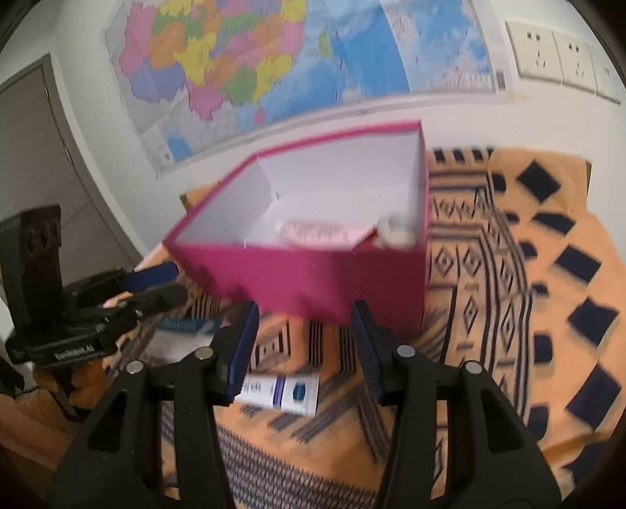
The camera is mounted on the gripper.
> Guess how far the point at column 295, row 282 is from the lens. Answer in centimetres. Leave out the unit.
18.8
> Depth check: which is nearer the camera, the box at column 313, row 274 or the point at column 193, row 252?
box at column 313, row 274
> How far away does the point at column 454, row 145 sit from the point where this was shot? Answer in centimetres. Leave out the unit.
28.4
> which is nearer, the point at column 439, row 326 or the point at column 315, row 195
point at column 439, row 326
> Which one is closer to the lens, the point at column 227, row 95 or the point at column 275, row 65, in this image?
point at column 275, row 65
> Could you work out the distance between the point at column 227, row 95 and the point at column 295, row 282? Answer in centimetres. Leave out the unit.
41.3
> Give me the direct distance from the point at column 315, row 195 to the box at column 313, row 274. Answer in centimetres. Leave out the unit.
26.8
